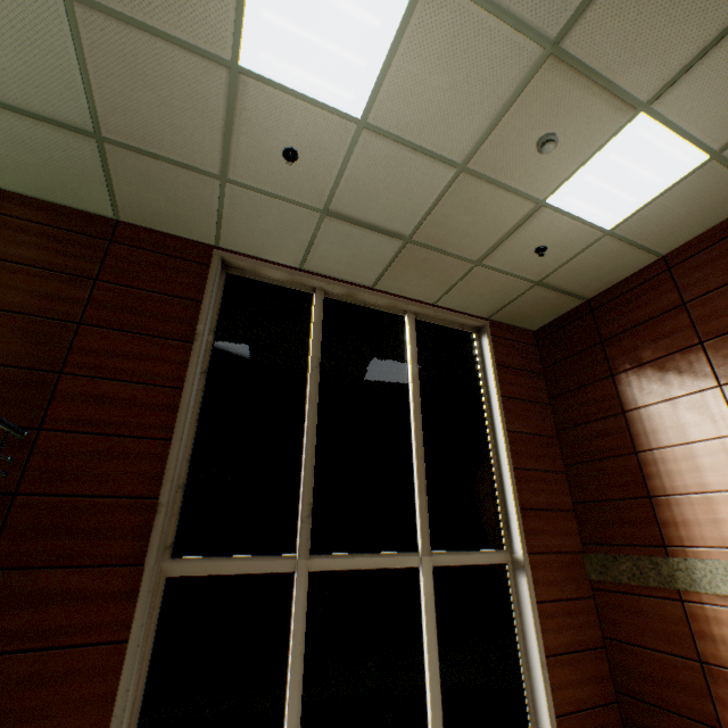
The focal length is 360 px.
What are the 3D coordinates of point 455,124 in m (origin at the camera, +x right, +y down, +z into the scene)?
(0.76, -1.97, 3.00)

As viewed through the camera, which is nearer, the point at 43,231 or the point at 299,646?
the point at 299,646

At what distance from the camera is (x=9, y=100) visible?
2832 millimetres

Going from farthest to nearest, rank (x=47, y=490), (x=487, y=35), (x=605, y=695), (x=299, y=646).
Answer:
(x=605, y=695) > (x=299, y=646) > (x=47, y=490) > (x=487, y=35)

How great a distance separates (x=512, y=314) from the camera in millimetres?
5625

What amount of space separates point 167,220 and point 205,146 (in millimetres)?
1103

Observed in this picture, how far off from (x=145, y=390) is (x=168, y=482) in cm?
89

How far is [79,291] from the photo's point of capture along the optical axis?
3.50 metres

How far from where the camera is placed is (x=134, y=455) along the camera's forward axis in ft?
10.4

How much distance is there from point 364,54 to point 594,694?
257 inches

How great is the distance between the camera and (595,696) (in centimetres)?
403

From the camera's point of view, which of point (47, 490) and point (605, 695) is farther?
point (605, 695)

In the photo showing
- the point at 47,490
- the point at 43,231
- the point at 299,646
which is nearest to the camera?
the point at 47,490

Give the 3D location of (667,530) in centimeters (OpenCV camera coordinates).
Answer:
(329, 181, 395)

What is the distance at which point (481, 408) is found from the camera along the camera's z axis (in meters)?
5.22

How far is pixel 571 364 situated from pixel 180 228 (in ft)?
17.9

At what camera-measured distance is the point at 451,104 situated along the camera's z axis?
2857 millimetres

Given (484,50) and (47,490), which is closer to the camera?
(484,50)

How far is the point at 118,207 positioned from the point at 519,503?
5.71 m

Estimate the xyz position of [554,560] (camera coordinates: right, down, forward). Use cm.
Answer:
(236, 243, 451)

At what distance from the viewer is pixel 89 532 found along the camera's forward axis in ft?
9.36

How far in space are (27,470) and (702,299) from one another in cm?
664

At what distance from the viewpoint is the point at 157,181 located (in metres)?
3.49
